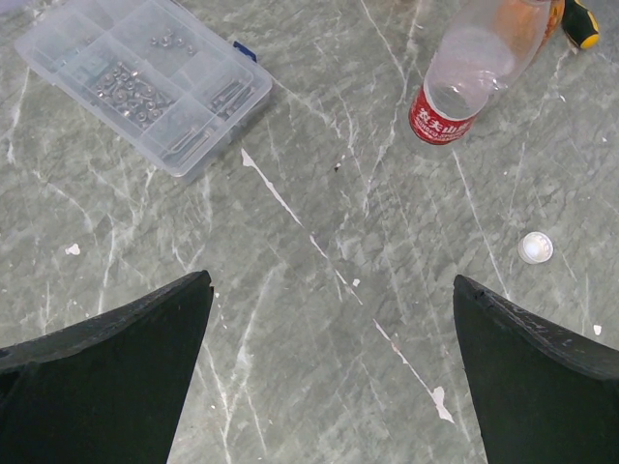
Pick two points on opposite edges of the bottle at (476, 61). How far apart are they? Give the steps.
Physical size ≈ 6.3 cm
Endpoints: (443, 33), (506, 87)
Apparent size = √((506 − 443)² + (87 − 33)²) = 83 px
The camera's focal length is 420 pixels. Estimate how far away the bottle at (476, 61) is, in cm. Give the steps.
Depth = focal length × physical size / apparent size = 420 × 6.3 / 83 = 31.9 cm
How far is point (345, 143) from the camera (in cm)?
43.7
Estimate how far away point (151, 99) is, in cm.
39.9
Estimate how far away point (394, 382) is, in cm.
37.5
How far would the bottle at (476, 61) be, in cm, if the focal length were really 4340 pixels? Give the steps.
Depth = focal length × physical size / apparent size = 4340 × 6.3 / 83 = 329.4 cm
